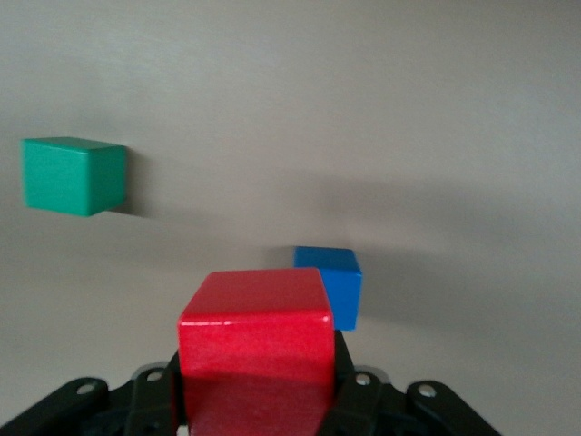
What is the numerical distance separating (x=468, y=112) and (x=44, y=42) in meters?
0.329

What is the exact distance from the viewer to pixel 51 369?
0.343 m

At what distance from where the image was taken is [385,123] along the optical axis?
270 millimetres

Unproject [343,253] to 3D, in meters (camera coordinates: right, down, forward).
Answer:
(0.041, 0.028, 0.287)

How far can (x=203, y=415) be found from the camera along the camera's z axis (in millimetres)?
122

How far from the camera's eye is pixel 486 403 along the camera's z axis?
12.89 inches

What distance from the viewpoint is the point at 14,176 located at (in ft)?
0.969

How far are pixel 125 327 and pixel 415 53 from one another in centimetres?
34.0

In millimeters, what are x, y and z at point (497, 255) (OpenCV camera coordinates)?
(171, 30, 292)

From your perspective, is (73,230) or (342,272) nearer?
(342,272)

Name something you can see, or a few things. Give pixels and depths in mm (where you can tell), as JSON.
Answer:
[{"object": "red block", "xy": [255, 337], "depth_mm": 119}, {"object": "blue block", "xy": [330, 282]}]

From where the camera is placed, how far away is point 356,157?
0.911 feet

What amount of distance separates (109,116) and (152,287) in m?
0.149

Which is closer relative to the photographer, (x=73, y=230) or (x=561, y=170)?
(x=561, y=170)

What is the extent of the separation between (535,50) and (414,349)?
257 mm

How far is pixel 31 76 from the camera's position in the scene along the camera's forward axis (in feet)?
0.900

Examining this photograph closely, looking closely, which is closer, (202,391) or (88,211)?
(202,391)

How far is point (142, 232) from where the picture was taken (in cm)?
30.2
